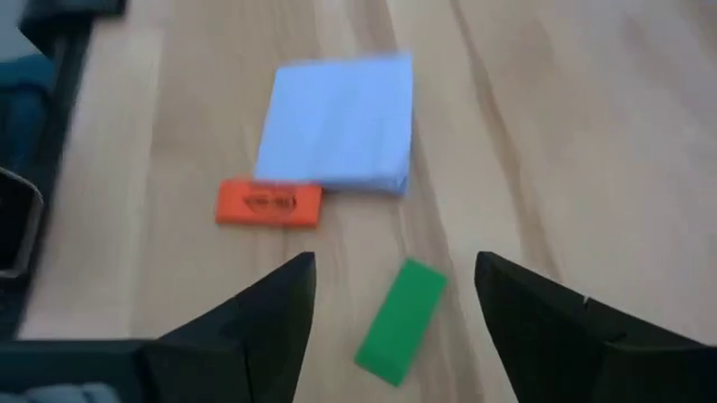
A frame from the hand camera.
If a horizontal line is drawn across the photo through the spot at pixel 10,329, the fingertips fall above it.
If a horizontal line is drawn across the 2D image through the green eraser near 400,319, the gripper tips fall above it.
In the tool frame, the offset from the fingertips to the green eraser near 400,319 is 0.6 centimetres to the right, 4.1 centimetres down and 2.6 centimetres forward.
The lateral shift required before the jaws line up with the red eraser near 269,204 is 5.3 centimetres to the left.
